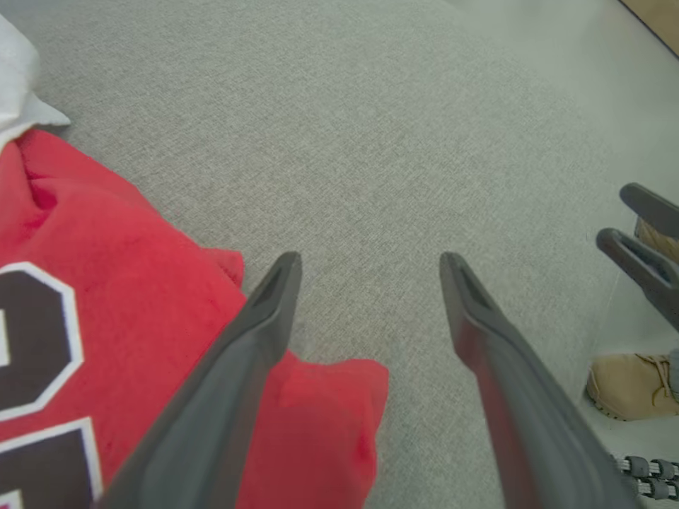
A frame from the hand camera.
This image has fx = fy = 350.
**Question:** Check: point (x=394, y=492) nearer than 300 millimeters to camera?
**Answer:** Yes.

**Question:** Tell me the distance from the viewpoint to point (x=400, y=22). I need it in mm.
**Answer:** It's about 331 millimeters away.

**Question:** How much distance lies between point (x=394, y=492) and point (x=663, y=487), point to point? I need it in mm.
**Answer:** It's about 390 millimeters.

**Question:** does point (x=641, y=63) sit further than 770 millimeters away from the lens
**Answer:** Yes.

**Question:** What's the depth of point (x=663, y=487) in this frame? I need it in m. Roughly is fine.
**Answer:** That's 0.33 meters.

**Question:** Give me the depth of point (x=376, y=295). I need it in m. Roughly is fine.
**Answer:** Maybe 0.19 meters.

